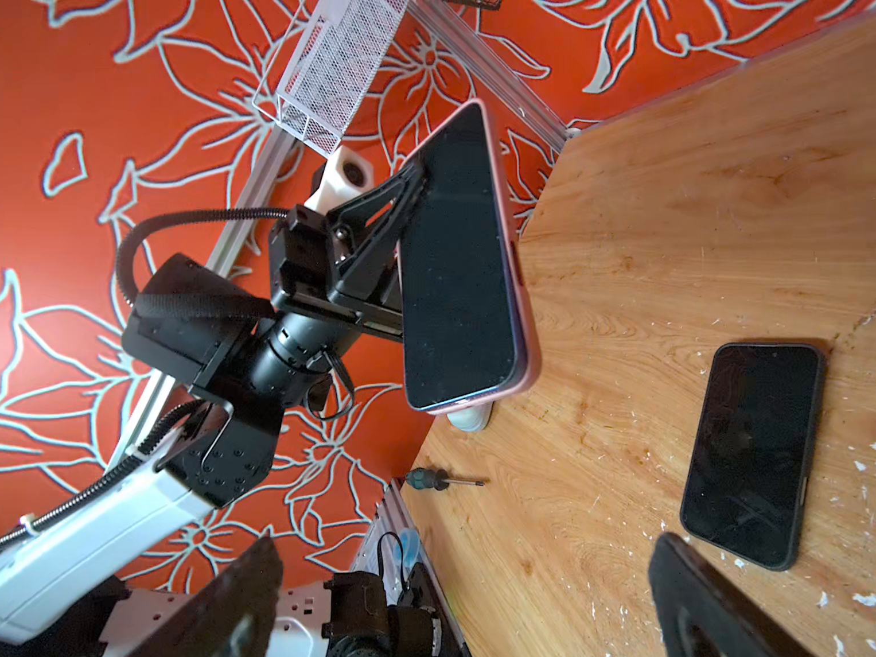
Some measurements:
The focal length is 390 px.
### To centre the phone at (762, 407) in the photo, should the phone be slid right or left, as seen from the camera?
left

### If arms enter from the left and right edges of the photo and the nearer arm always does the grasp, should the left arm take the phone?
no

